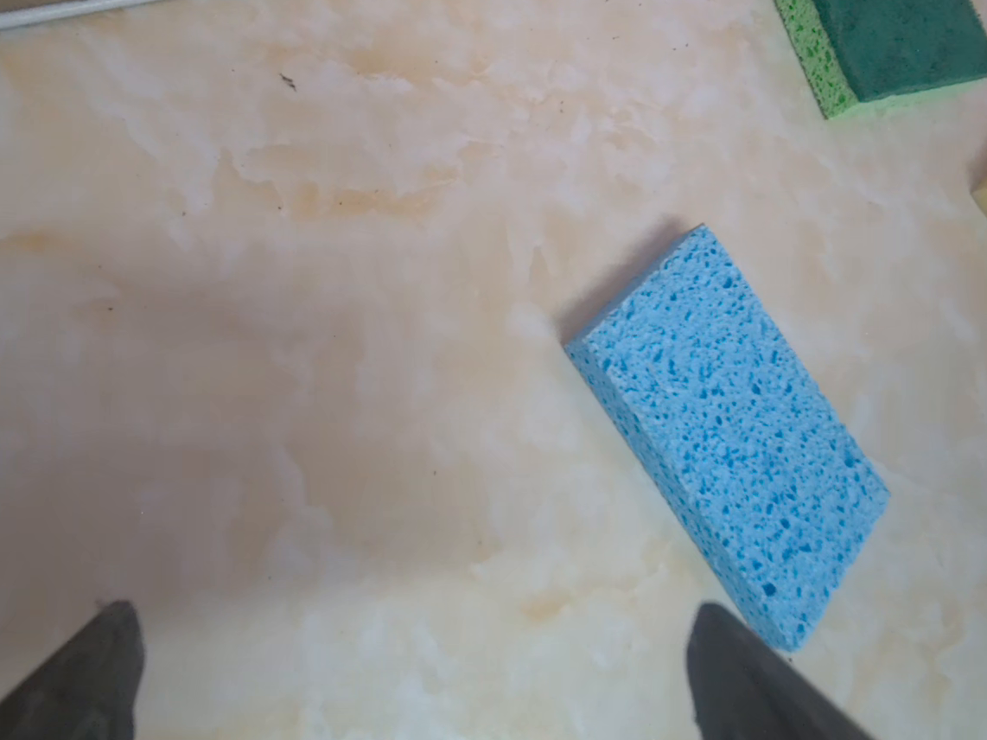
Question: Determine the lateral and vertical displacement of the end effector required to align it with the green sponge at pixel (883, 26) in the tool frame. Report lengths in mm. Leave out the unit. Use signs: + is right and up.
Answer: 231, 75

Question: How far sideways must you move the gripper to be aligned with the blue sponge at pixel (704, 389), in mm? Leave out the unit. Positive means right.
Answer: 105

Question: How far forward until the jaws are level with the green sponge at pixel (883, 26), in mm? Leave out the unit.
Answer: 240

